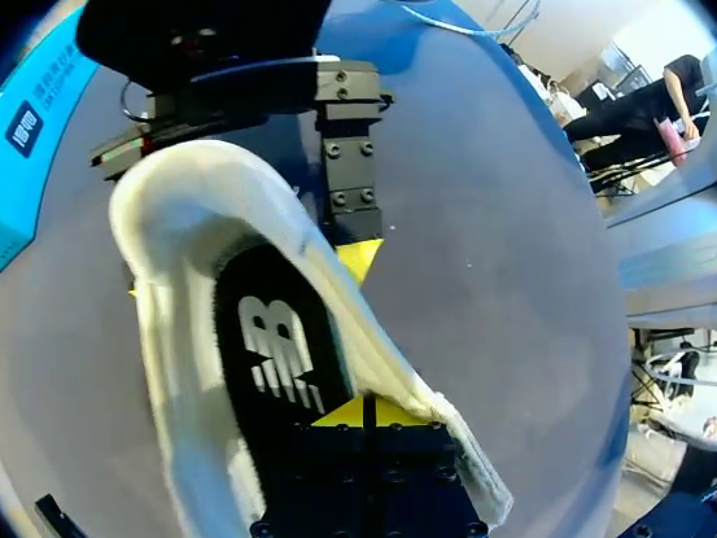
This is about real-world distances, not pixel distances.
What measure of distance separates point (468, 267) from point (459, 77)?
0.232 meters

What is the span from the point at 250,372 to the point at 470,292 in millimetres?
149

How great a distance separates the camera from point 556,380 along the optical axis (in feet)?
0.598

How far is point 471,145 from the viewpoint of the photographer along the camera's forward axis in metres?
0.216

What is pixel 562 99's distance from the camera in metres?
1.369

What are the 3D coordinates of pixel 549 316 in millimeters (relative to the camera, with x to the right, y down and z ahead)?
(164, 38, 193)

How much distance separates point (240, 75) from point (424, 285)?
15.6 cm

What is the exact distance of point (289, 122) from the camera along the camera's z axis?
18.6 cm

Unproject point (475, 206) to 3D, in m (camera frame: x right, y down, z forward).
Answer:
(0.091, -0.051, 0.200)

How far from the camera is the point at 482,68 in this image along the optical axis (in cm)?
26.2

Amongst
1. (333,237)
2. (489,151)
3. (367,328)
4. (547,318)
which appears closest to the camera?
(367,328)

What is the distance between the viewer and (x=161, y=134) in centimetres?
8.2

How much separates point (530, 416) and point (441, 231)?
0.561 ft

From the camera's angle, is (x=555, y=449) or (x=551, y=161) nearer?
(x=555, y=449)

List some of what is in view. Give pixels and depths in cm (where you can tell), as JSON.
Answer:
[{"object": "black insole", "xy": [276, 344], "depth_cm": 11.4}, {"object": "white collar", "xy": [173, 350]}]

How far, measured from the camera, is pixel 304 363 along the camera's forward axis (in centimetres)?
11.1

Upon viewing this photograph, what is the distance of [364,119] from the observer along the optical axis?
97 mm

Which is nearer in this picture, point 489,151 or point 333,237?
point 333,237
